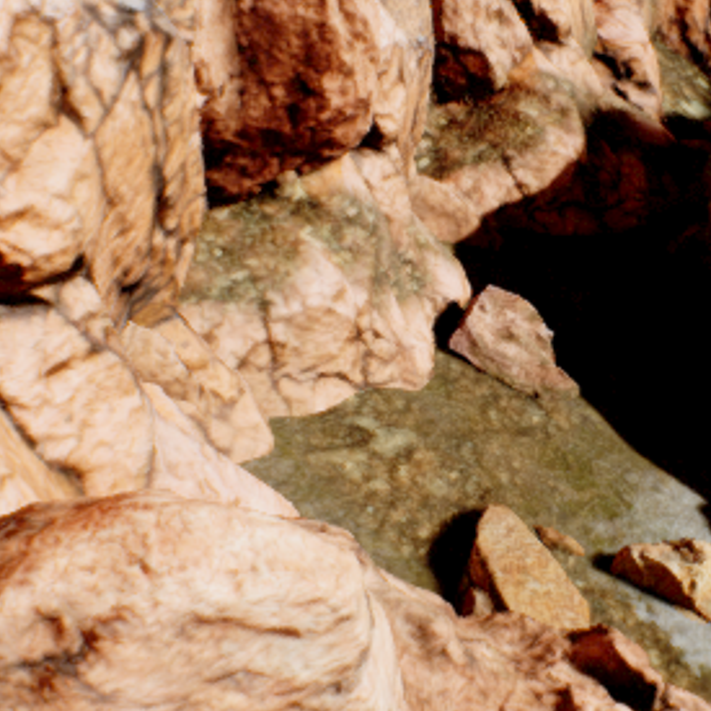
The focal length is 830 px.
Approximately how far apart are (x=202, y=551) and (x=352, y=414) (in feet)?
38.8

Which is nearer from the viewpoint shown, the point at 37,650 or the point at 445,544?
the point at 37,650

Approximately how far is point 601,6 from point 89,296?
1401 inches

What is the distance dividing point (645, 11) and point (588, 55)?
7.98 m

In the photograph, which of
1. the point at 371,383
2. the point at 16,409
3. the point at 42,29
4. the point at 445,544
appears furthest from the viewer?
the point at 371,383

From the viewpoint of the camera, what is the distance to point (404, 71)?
65.9 ft

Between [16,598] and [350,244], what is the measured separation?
514 inches

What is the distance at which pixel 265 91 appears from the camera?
1623 cm

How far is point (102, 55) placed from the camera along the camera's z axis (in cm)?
1014

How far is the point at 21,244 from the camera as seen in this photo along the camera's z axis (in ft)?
31.5

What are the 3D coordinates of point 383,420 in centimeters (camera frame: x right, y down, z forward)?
(75, 137, 1821)

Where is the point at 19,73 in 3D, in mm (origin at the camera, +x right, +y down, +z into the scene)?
(-3234, -2861, 9230)

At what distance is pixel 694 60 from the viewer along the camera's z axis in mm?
39871

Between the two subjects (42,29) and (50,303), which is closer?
(42,29)

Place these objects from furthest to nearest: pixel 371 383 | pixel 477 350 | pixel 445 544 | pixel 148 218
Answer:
pixel 477 350 → pixel 371 383 → pixel 445 544 → pixel 148 218

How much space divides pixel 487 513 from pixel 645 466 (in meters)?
4.91

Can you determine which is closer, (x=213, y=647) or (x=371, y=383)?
(x=213, y=647)

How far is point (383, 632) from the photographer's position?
8.01 metres

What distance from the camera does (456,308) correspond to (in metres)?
22.4

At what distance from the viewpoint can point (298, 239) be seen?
18.0 m

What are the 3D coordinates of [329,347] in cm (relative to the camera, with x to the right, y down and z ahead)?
(-39, -19, 1802)

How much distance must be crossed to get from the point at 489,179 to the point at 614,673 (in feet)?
61.1

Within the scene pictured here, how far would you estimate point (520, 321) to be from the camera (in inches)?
826
